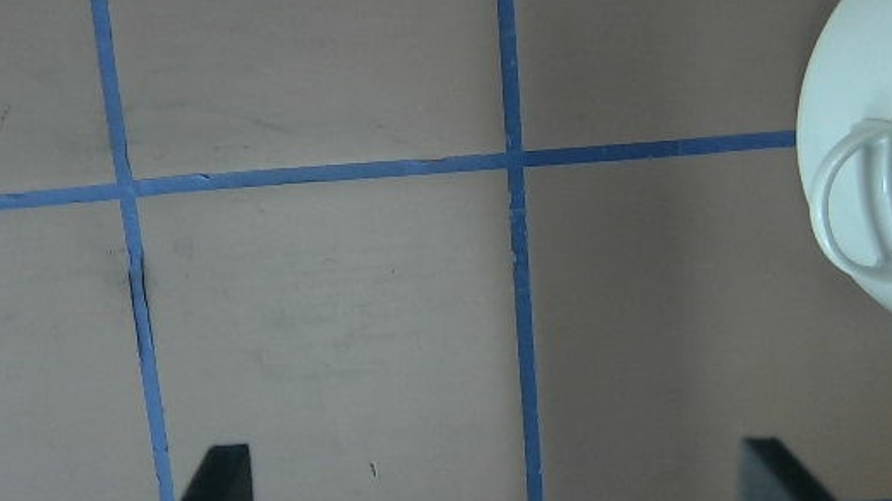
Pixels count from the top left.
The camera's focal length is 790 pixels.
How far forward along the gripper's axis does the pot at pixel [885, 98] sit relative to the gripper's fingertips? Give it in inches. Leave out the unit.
7.8
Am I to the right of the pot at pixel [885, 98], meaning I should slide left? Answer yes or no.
No.
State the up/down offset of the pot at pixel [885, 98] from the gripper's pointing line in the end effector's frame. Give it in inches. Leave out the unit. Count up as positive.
+2.8
